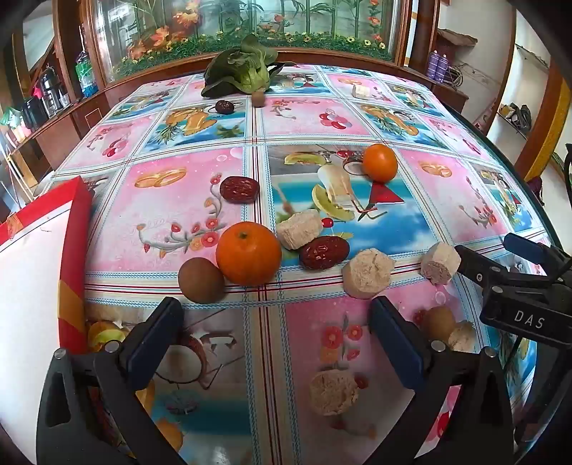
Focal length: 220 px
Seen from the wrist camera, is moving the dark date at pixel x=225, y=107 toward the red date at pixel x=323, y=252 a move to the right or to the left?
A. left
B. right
B. right

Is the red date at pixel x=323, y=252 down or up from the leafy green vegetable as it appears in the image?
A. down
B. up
A. down

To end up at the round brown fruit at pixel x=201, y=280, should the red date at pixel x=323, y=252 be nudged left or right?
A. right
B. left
B. left

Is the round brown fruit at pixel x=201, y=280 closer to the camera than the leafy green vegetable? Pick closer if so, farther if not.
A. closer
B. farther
A. closer

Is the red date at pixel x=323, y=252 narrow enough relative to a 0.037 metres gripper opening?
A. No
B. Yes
B. Yes

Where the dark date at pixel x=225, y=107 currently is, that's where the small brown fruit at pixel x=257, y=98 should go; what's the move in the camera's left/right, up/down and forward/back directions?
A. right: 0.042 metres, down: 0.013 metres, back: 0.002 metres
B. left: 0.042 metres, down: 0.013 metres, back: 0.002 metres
B. left: 0.042 metres, down: 0.013 metres, back: 0.002 metres

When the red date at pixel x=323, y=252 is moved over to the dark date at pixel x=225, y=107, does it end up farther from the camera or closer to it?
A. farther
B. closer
A. farther

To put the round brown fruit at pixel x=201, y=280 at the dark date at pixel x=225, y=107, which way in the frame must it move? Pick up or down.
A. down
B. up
B. up

